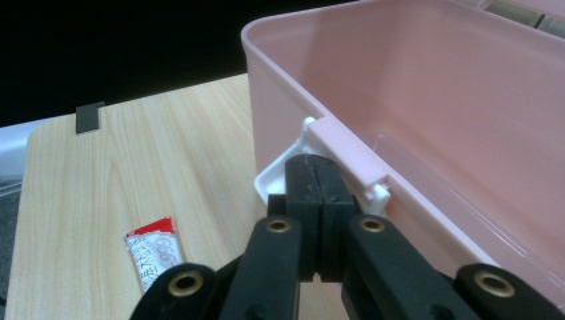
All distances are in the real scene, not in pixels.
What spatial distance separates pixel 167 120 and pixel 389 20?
0.23 m

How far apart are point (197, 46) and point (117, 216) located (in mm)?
282

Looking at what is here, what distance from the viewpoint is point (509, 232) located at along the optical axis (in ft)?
0.71

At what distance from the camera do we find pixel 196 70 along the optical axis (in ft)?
1.40

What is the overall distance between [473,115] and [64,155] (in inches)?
13.70

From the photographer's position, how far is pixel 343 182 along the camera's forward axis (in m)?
0.08

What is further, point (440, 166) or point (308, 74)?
point (440, 166)

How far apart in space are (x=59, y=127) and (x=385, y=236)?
1.108 feet

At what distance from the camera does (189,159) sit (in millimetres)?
262

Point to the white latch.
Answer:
(280, 178)

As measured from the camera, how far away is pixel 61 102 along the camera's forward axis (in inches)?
14.79

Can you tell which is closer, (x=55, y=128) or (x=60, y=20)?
(x=55, y=128)

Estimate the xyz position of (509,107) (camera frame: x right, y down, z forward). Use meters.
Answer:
(0.155, -0.036, 0.196)

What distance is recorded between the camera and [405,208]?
0.08 m

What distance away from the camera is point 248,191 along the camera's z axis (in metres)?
0.24

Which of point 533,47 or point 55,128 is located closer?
point 533,47

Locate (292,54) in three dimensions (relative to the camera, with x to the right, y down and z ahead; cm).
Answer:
(0.7, -7.1, 19.3)

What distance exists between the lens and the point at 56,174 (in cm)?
24.8
